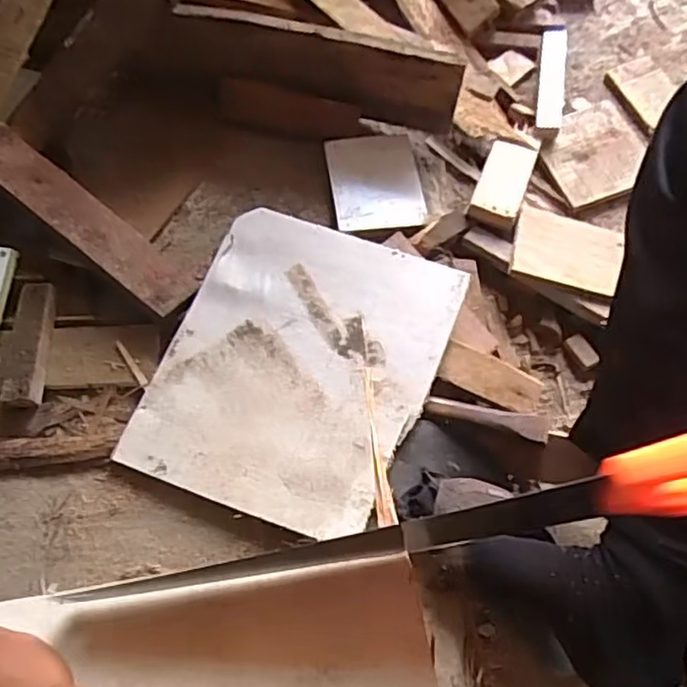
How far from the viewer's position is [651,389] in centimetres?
49.7

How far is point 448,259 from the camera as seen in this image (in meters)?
0.711

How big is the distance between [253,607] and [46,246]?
0.511m

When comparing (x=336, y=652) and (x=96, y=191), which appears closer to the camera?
(x=336, y=652)

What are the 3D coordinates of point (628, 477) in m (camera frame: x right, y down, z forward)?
(0.134, 0.065, 0.307)

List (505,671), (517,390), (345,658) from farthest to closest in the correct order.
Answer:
(517,390) → (505,671) → (345,658)

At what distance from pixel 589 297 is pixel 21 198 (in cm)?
62.1

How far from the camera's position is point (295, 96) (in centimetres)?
78.4

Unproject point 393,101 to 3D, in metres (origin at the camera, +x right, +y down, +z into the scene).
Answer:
(0.055, -0.275, 0.775)

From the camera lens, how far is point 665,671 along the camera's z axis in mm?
472

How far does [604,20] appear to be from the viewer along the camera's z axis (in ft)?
3.113

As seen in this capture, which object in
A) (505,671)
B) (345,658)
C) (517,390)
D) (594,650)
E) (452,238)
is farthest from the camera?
(452,238)

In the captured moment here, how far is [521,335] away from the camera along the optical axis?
725 millimetres

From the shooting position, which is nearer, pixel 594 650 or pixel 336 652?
pixel 336 652

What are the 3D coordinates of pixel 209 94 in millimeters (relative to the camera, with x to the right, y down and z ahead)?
(-163, -296, 785)

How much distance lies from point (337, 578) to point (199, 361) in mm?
337

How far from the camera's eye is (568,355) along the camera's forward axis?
0.717 meters

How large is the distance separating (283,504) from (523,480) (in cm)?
24.1

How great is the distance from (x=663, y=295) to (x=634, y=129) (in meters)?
0.427

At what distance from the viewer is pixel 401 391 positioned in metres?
0.617

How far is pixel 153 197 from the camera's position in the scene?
0.780 metres

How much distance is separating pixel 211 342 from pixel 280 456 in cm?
14.8

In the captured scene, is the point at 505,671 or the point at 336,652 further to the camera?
the point at 505,671
